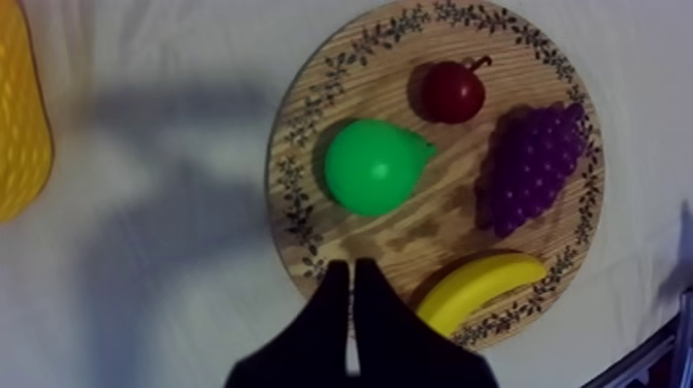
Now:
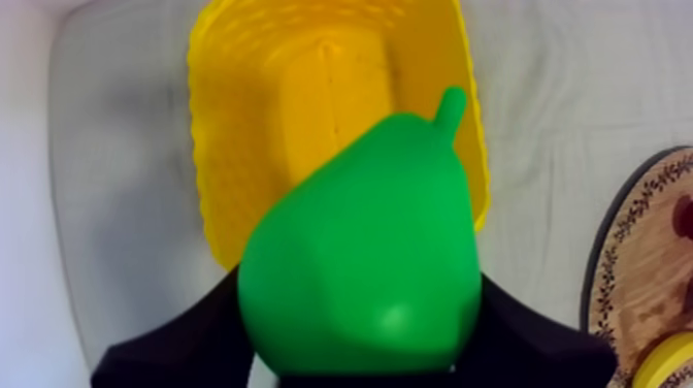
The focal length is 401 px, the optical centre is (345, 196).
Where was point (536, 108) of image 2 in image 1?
[153, 21]
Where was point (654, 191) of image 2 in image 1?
[349, 68]
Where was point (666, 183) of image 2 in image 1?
[374, 52]
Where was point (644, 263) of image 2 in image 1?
hidden
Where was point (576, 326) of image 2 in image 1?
[280, 268]
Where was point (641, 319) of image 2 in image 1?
[396, 247]
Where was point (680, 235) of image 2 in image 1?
[431, 121]
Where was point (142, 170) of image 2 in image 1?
out of view
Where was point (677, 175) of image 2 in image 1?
[394, 39]
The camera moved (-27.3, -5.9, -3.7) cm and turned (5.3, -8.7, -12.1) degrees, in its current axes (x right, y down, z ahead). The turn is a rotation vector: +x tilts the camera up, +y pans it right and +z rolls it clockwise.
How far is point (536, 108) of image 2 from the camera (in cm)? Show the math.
Match in image 1: (153, 21)
Lens distortion: too large to triangulate
Depth by eye ≈ 35.4 cm
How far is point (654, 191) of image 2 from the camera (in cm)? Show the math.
Match in image 1: (349, 68)
Lens distortion: too large to triangulate
Depth by eye ≈ 34.2 cm
